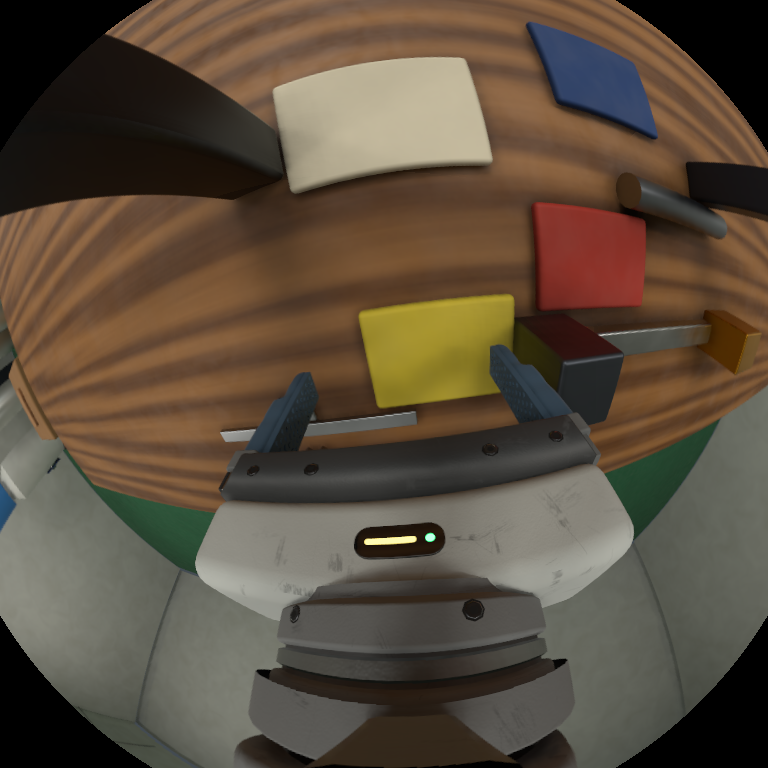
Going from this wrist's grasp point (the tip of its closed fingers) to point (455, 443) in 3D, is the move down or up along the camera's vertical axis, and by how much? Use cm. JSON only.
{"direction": "down", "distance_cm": 2.4}

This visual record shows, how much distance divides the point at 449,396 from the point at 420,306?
2.95 inches

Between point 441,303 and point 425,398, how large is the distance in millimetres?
75

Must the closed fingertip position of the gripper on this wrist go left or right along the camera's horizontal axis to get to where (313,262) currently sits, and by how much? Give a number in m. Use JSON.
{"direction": "left", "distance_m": 0.058}

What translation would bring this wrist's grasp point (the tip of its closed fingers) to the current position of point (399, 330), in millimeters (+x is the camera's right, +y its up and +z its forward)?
(0, 29, 16)

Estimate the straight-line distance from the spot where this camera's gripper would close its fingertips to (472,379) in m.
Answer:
0.07

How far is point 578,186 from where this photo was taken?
12.3cm

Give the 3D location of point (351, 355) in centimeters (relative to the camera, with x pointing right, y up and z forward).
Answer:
(-2.4, 2.1, 20.1)

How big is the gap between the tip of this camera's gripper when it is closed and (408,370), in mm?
33

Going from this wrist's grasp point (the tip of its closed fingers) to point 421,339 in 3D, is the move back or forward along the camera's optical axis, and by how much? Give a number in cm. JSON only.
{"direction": "forward", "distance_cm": 1.9}

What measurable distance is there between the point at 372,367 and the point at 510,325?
104 mm

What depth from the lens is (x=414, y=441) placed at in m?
0.08

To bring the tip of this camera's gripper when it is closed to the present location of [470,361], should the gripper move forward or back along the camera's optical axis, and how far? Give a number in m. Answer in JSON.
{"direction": "forward", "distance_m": 0.027}

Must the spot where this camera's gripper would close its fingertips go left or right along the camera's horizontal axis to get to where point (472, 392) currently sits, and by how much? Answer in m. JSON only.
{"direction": "right", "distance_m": 0.059}

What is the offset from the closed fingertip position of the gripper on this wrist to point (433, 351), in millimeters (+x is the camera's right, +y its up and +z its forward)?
(24, 16, 24)

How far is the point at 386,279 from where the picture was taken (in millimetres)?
171

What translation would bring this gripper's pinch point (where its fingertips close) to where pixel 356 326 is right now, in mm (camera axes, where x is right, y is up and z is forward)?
(-30, 34, 26)

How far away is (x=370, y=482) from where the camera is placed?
0.217 ft

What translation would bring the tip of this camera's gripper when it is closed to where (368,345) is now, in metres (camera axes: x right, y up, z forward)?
(-0.021, 0.020, 0.023)

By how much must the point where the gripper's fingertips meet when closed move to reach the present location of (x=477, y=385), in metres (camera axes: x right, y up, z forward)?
(0.062, -0.008, 0.037)
